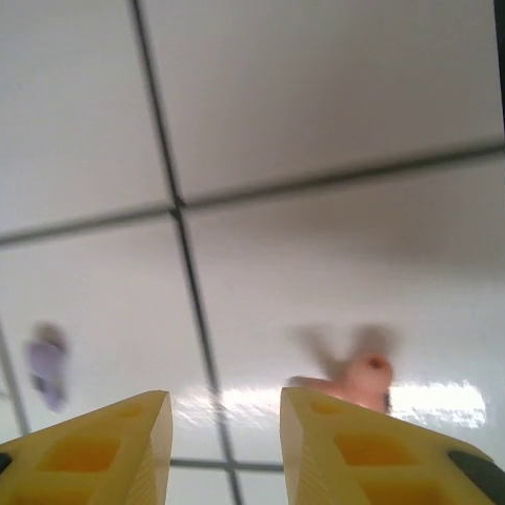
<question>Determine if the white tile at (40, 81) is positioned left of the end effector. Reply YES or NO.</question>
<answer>YES</answer>
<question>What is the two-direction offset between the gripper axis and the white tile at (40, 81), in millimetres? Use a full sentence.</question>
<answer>To center the white tile at (40, 81) on the tool axis, the gripper moves 67 millimetres to the left and 62 millimetres up.</answer>
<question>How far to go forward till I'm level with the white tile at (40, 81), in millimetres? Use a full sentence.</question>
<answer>The approach-axis offset between the TCP and the white tile at (40, 81) is 96 millimetres.</answer>
